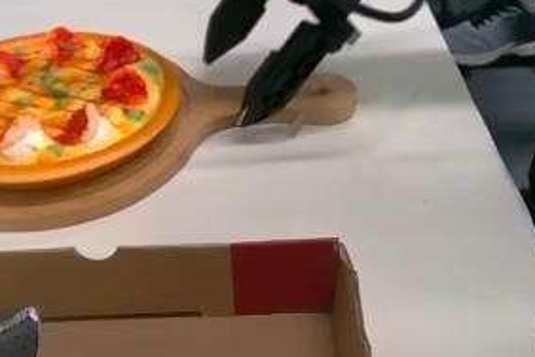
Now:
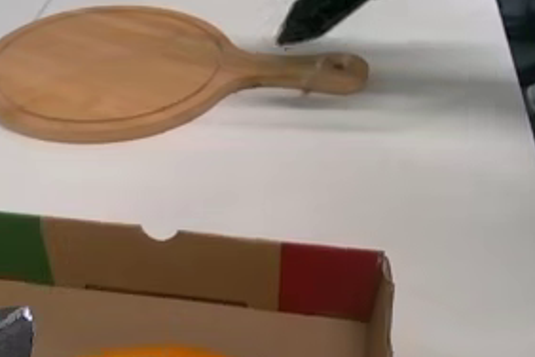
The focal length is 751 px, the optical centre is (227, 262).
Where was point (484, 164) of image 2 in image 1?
[418, 127]
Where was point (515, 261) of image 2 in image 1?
[467, 224]
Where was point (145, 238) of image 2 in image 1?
[81, 259]
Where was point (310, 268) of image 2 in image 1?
[263, 266]
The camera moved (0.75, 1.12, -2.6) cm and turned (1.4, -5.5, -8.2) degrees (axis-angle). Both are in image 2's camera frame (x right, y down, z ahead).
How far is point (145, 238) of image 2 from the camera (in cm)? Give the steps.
In image 1: (81, 259)
Lens distortion: small
With the camera's turn undone = (81, 259) rotated by (-1.4, 5.5, 8.2) degrees = (155, 262)
Disparity in y = 262 - 238 = 24 px
Pixels from centre = 262 - 262 = 0 px
Depth = (focal length * move down - pixels from centre * move ahead) / disparity = (751 * 1.12 - 0 * (-2.6)) / 24 = (841.12 - 0) / 24 = 841.12 / 24 = 35.0 cm
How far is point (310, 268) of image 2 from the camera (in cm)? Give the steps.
In image 1: (263, 266)
Lens distortion: small
With the camera's turn undone = (263, 266) rotated by (-1.4, 5.5, 8.2) degrees = (333, 295)
Disparity in y = 295 - 268 = 27 px
Pixels from centre = 295 - 262 = 33 px
Depth = (focal length * move down - pixels from centre * move ahead) / disparity = (751 * 1.12 - 33 * (-2.6)) / 27 = (841.12 - (-85.8)) / 27 = 926.92 / 27 = 34.3 cm
